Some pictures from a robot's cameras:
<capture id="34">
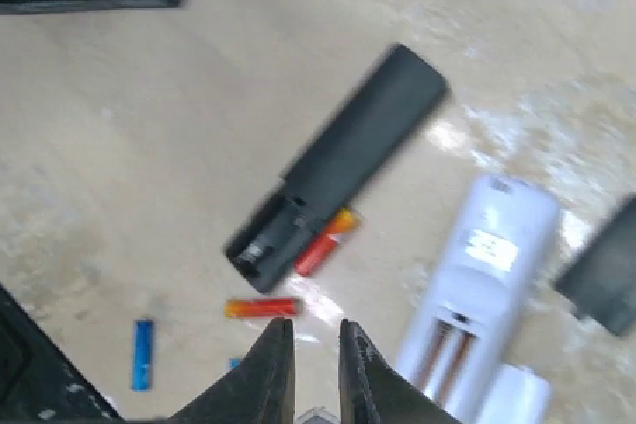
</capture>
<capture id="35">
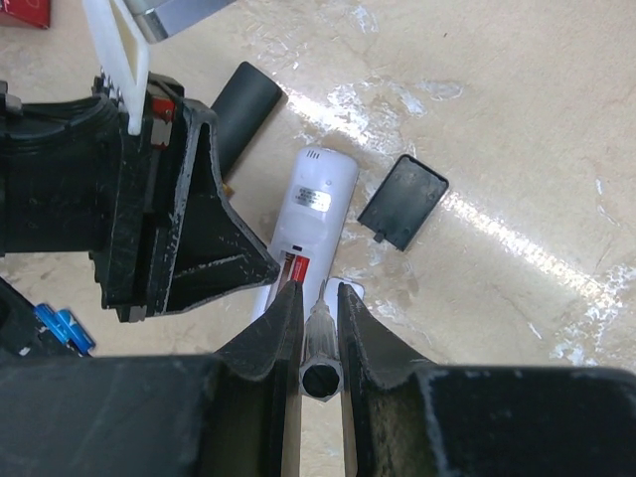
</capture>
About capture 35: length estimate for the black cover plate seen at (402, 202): 6.0cm.
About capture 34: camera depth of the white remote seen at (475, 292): 25.6cm.
